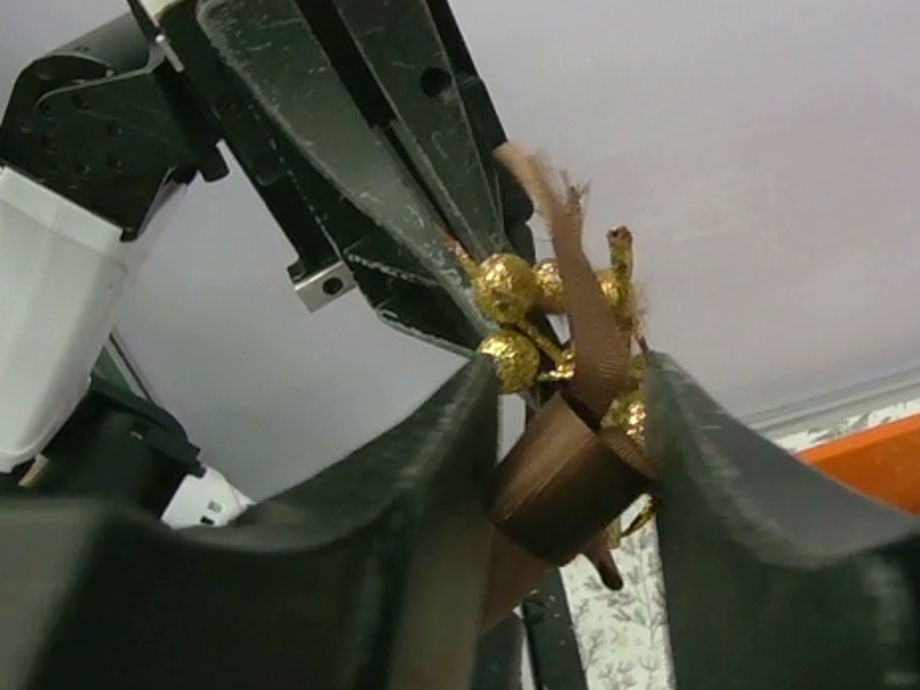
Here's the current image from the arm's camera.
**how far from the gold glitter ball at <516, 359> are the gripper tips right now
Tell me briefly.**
Measured at the fingertips, my distance to the gold glitter ball at <516, 359> is 1.2 cm.

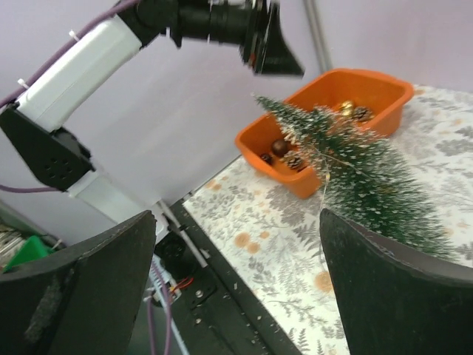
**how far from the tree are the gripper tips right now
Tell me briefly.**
Measured at the fingertips, my distance to the tree is 17.7 cm.

